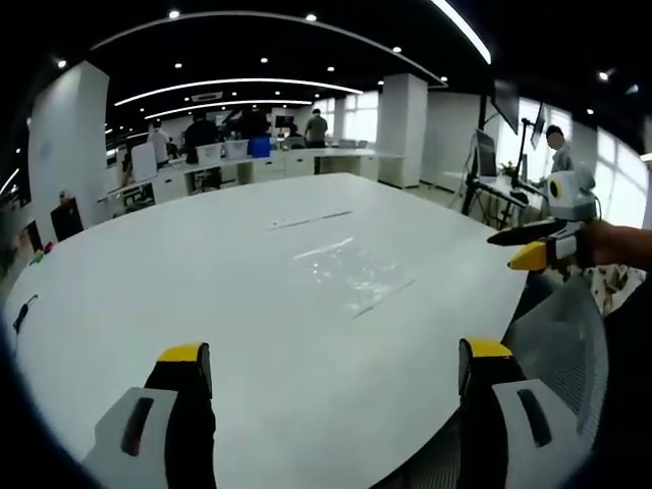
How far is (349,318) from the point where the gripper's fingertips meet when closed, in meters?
0.213

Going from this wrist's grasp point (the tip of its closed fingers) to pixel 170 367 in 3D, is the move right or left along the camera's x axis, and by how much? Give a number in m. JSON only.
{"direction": "left", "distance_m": 0.066}

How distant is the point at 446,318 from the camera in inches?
12.56

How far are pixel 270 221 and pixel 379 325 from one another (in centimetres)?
46.9

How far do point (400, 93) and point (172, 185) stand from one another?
15.401ft

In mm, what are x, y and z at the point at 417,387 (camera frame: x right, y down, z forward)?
(108, 180, 214)

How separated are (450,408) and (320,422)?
0.160m

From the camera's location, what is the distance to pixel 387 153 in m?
4.314

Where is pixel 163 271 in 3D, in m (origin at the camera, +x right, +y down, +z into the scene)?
(-0.392, 0.062, 0.388)

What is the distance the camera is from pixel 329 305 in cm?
35.1

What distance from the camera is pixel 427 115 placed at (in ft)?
14.356

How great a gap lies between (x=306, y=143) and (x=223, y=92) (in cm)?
352.0

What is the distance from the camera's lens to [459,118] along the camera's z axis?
372.2cm

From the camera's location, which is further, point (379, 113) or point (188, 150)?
point (379, 113)

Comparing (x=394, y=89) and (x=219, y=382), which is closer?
(x=219, y=382)

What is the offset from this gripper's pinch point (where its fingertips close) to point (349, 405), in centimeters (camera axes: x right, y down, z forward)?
(2.4, 13.5, 7.3)

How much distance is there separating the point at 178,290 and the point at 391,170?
479.1cm

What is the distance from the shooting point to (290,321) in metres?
0.315

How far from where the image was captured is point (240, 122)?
265.7 centimetres

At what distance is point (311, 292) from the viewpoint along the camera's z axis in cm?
37.6

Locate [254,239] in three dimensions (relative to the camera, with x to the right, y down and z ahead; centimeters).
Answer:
(-20.1, -1.3, 53.7)

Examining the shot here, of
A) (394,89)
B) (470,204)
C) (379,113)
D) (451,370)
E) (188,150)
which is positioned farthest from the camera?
(379,113)

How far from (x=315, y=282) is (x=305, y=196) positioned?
57.8 centimetres

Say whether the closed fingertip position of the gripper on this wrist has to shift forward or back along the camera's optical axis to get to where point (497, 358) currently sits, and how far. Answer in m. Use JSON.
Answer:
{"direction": "back", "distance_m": 0.060}

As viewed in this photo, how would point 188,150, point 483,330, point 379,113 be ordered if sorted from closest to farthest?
1. point 483,330
2. point 188,150
3. point 379,113

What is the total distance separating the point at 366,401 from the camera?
0.202 metres

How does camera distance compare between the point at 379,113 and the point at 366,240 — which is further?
the point at 379,113
